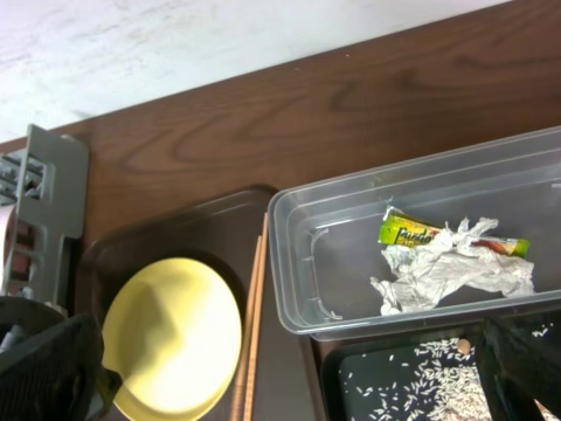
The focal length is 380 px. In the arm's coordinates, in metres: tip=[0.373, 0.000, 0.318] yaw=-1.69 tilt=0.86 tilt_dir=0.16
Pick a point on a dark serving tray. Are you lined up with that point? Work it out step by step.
Dark serving tray: pixel (210, 233)
Going straight down, the gripper lands at: (383, 359)
Gap right in the image ≈ -0.200 m
Gap up in the image ≈ 0.149 m
Image right, in the arm's axes = (cos(yaw), sin(yaw)) = (cos(-1.69), sin(-1.69)) = (-0.119, -0.993)
Image up, in the arm's axes = (-sin(yaw), cos(yaw)) = (0.993, -0.119)
Move = gap right · image right + gap up · image up = -0.200 · (-0.119, -0.993) + 0.149 · (0.993, -0.119) = (0.172, 0.181) m
Target = tip + move = (0.373, 0.000) + (0.172, 0.181) = (0.545, 0.181) m
Length of the move = √(0.172² + 0.181²) = 0.250 m
Lined up (within 0.02 m)? 0.250 ≥ 0.02, so no
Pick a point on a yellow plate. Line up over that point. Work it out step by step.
Yellow plate: pixel (172, 325)
Going straight down, the gripper lands at: (383, 359)
Gap right in the image ≈ -0.243 m
Gap up in the image ≈ 0.036 m
Image right, in the arm's axes = (cos(yaw), sin(yaw)) = (cos(-1.69), sin(-1.69)) = (-0.119, -0.993)
Image up, in the arm's axes = (-sin(yaw), cos(yaw)) = (0.993, -0.119)
Move = gap right · image right + gap up · image up = -0.243 · (-0.119, -0.993) + 0.036 · (0.993, -0.119) = (0.065, 0.237) m
Target = tip + move = (0.373, 0.000) + (0.065, 0.237) = (0.438, 0.237) m
Length of the move = √(0.065² + 0.237²) = 0.246 m
Lined up to begin with (within 0.02 m)? 0.246 ≥ 0.02, so no
